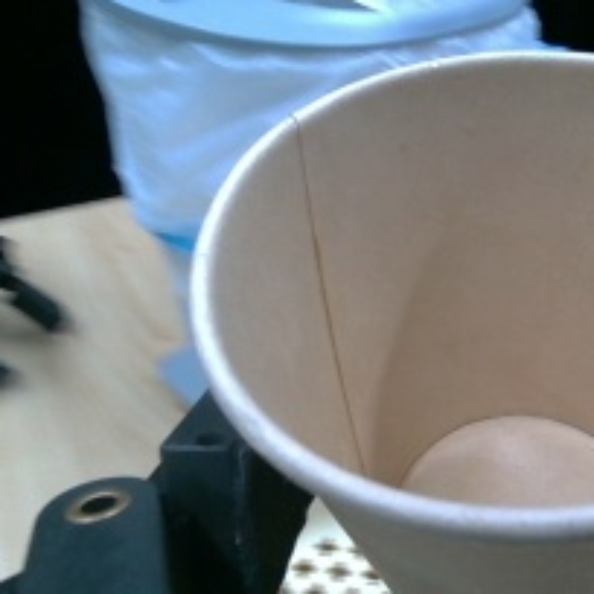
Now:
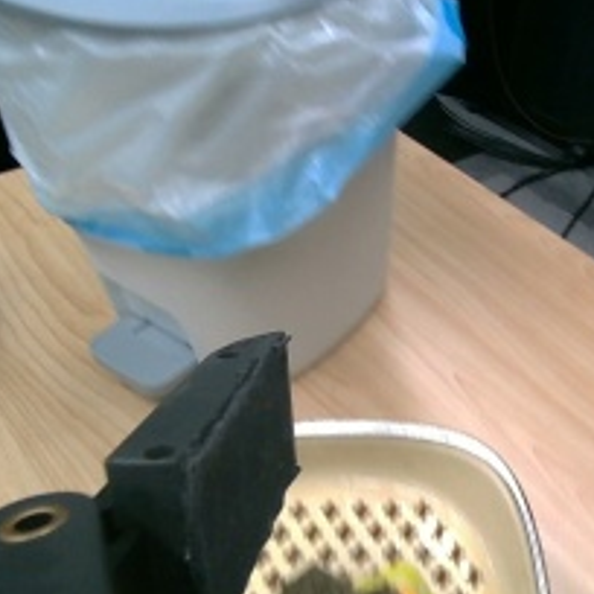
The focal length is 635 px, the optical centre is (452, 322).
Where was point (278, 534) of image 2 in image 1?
[336, 569]
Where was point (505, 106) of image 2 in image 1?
hidden
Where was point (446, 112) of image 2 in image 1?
hidden
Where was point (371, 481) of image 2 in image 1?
hidden
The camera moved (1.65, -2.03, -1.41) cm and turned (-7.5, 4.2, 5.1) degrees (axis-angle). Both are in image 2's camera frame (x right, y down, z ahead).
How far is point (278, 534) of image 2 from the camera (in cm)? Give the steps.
Same point in image 1: (336, 569)
Lens distortion: small
Without the rotation = (336, 569) rotated by (7.5, -4.2, -5.1) degrees = (311, 491)
Parallax in y = 491 − 534 = -43 px
Pixels from centre = 491 − 322 = 169 px
Depth = (focal length × move down − pixels from centre × move ahead) / parallax = (635 × (-2.03) − 169 × (-1.41)) / (-43) = (-1289.05 − (-238.29)) / (-43) = -1050.76 / (-43) = 24.4 cm
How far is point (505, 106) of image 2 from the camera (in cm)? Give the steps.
Same point in image 1: hidden, so can't triangulate
Estimated depth ≈ 194.4 cm
